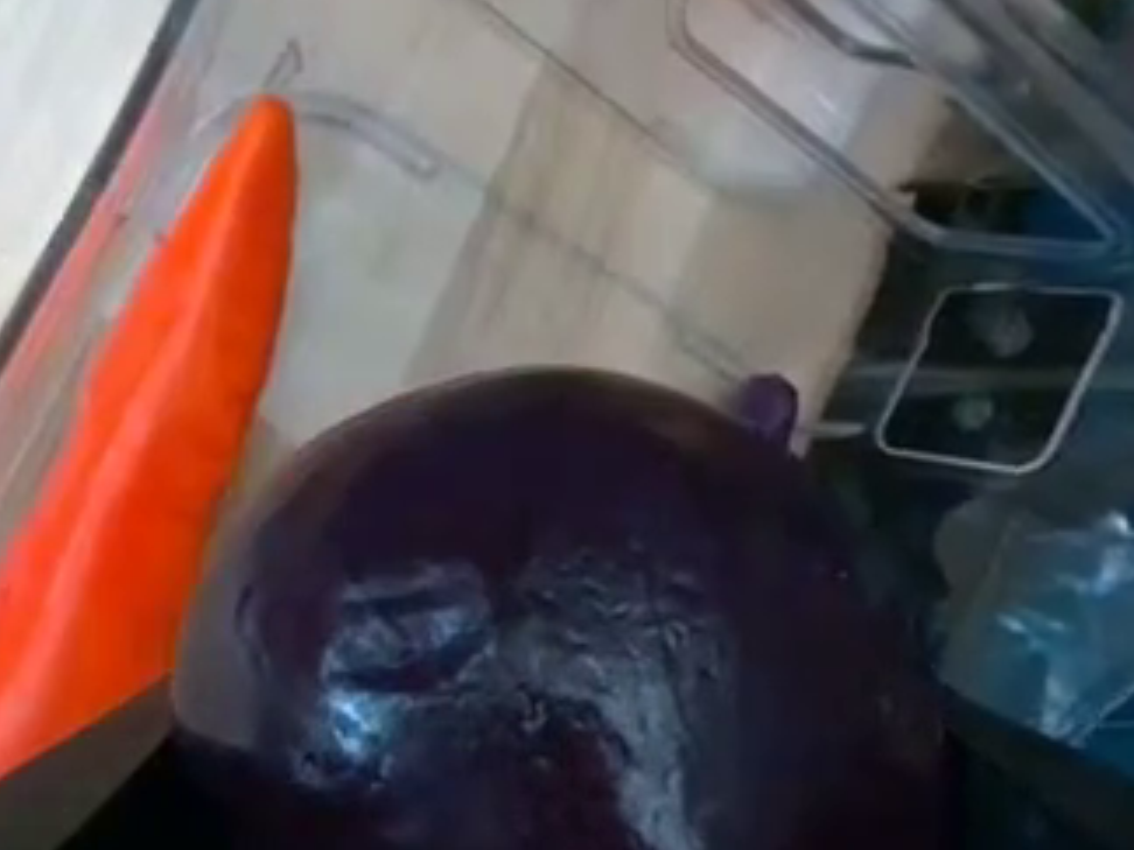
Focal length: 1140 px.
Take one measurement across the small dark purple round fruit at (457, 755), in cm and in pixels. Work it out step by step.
Actual span ≈ 5.5 cm
Opposite edges: (183, 755), (939, 755)
Apparent span = 939 - 183 = 756 px
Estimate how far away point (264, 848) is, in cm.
7.9
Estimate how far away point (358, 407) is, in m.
0.224
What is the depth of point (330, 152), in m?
0.215
